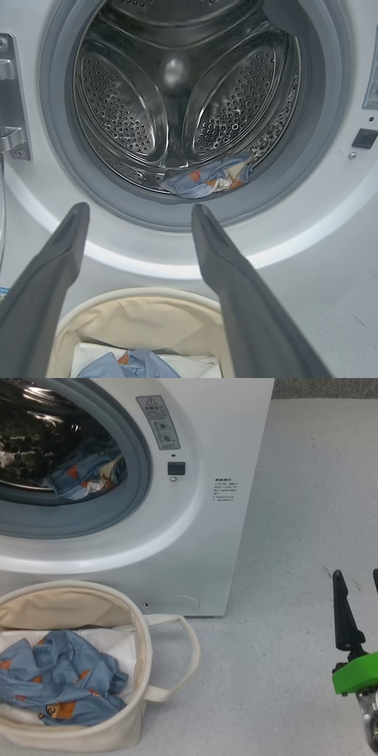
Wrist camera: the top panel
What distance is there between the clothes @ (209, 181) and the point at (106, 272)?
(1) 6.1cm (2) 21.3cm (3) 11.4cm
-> (2) 21.3cm
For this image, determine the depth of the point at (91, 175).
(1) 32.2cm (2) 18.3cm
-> (1) 32.2cm
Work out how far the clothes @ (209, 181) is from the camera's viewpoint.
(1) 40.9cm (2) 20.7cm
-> (1) 40.9cm
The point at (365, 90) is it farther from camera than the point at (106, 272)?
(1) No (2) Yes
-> (1) No
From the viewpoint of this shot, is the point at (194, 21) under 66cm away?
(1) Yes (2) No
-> (1) Yes
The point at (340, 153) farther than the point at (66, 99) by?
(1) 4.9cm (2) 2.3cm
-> (1) 4.9cm
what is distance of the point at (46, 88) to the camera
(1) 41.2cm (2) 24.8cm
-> (2) 24.8cm
